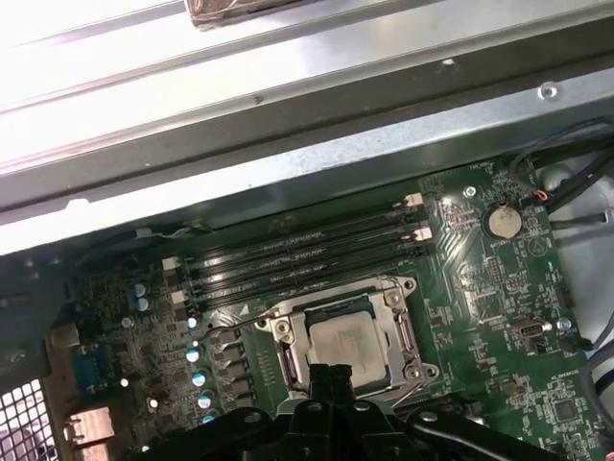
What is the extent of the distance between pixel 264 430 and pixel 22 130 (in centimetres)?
27.5

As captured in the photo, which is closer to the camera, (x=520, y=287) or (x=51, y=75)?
(x=520, y=287)

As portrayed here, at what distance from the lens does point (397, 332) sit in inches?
9.05

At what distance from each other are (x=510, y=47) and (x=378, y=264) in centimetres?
15.8

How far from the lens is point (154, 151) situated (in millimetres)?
89

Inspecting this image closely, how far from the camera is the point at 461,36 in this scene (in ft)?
0.861

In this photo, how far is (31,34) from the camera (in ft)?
0.873

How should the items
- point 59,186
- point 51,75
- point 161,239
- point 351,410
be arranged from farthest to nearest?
point 51,75
point 161,239
point 351,410
point 59,186

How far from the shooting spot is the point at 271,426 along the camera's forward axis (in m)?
0.110

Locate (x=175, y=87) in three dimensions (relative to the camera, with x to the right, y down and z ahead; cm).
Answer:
(-9.1, -10.3, 26.5)

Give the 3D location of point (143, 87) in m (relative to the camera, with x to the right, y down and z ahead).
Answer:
(-0.113, -0.103, 0.265)

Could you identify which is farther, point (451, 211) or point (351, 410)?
point (451, 211)

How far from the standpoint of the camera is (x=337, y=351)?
8.96 inches

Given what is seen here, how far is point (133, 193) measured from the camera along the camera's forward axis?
0.296ft

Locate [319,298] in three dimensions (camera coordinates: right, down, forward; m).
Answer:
(0.009, 0.039, 0.235)

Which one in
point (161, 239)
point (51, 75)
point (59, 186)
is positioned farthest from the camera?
point (51, 75)

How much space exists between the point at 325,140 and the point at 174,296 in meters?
0.163

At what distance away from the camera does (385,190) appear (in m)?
0.237

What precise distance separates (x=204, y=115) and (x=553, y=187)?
0.241 m

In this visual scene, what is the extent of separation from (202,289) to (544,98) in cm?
19.9

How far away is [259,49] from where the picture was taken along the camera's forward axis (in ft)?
0.871

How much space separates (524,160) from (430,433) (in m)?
0.195

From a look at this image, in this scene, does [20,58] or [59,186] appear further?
[20,58]
